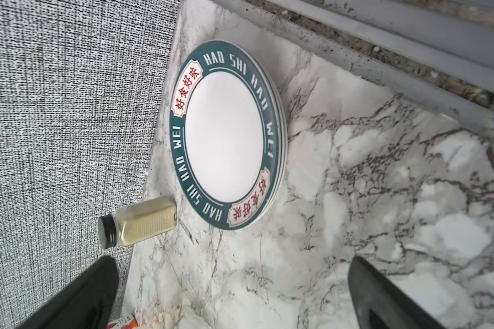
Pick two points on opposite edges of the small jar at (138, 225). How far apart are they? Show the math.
Actual span ≈ 5.2 cm
Edges: (132, 204), (143, 240)
Span in pixels = √((143 - 132)² + (240 - 204)²) = 38 px
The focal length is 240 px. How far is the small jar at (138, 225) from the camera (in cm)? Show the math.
Distance = focal length · actual span / span in pixels = 240 · 5.2 / 38 = 32.8 cm
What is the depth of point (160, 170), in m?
0.422
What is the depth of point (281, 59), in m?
0.212
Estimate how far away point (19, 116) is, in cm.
34.0
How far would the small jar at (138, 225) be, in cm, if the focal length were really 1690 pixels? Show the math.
Distance = focal length · actual span / span in pixels = 1690 · 5.2 / 38 = 231.3 cm
